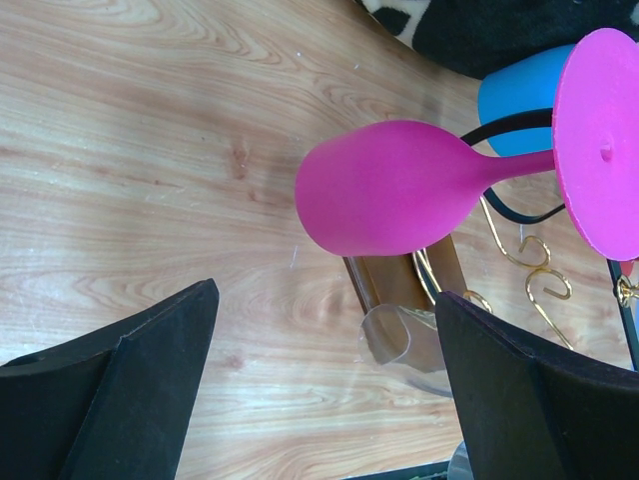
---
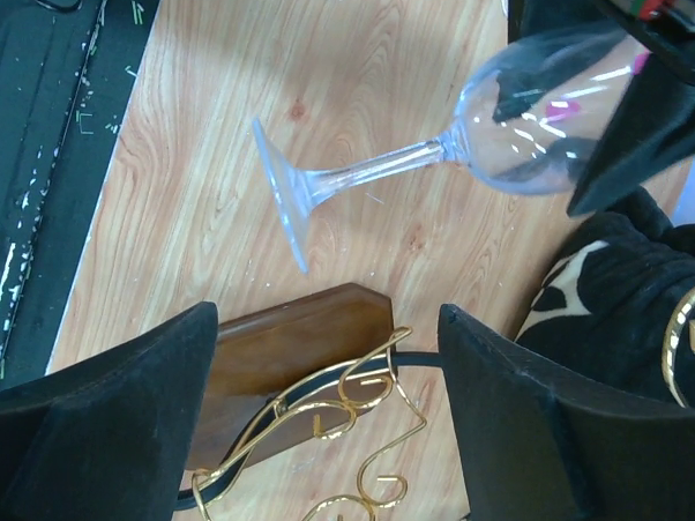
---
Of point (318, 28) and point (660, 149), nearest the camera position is point (660, 149).
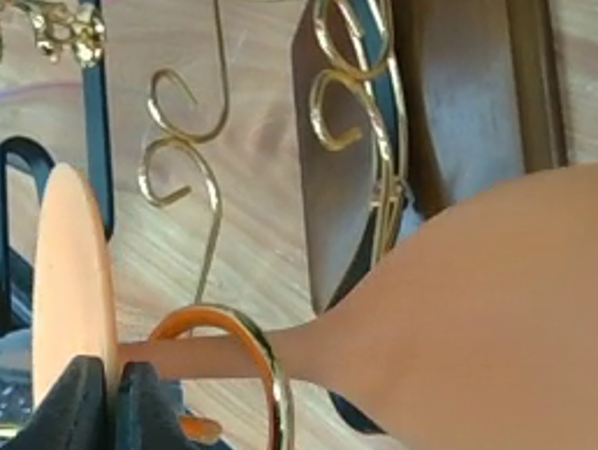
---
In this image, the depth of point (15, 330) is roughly 0.26 metres.
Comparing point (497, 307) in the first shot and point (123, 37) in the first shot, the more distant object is point (497, 307) in the first shot.
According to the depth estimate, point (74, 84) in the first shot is 0.27 metres from the camera.
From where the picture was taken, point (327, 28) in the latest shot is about 0.47 metres away.
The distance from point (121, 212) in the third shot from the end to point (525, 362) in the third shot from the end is 0.28 metres.
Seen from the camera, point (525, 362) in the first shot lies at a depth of 0.08 metres.
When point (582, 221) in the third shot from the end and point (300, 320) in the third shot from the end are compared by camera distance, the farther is point (300, 320) in the third shot from the end.
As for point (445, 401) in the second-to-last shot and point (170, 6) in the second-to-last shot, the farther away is point (445, 401) in the second-to-last shot.
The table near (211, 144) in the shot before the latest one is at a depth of 0.33 metres.
